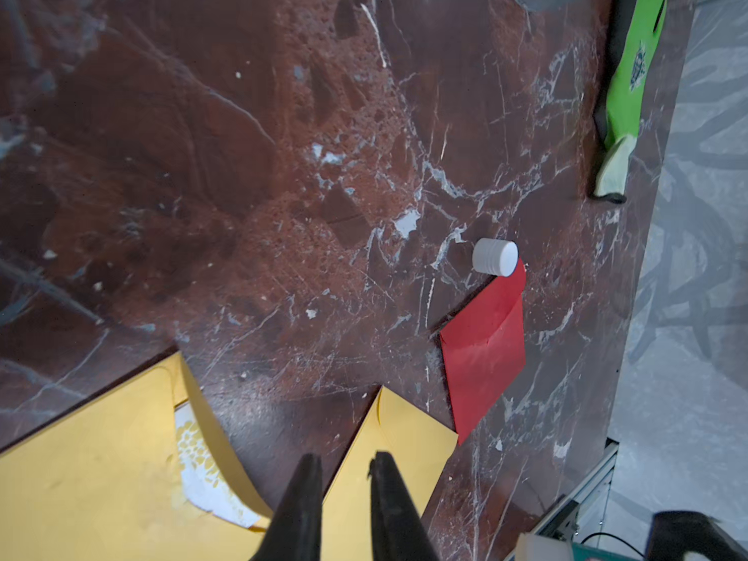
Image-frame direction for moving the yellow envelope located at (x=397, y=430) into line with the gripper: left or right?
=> left
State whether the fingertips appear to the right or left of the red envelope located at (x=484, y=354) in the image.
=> left
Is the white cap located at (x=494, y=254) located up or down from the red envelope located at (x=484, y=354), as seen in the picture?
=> up
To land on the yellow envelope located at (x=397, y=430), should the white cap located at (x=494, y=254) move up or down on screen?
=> down
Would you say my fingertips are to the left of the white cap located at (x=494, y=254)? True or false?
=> True.
